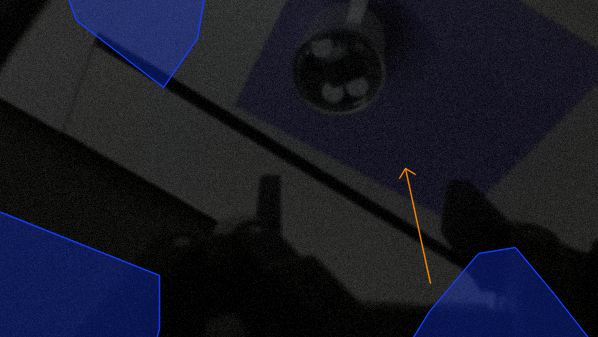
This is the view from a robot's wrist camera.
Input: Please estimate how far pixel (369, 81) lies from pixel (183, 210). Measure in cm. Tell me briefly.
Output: The estimated distance from pixel (183, 210) to pixel (369, 81) is 38.1 cm.
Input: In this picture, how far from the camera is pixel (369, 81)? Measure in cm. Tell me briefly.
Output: The image puts pixel (369, 81) at a depth of 42.9 cm.
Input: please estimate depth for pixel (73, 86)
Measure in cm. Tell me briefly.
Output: From the lens, pixel (73, 86) is about 59.1 cm away.
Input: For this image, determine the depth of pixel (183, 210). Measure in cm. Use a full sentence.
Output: The estimated depth of pixel (183, 210) from the camera is 69.0 cm.
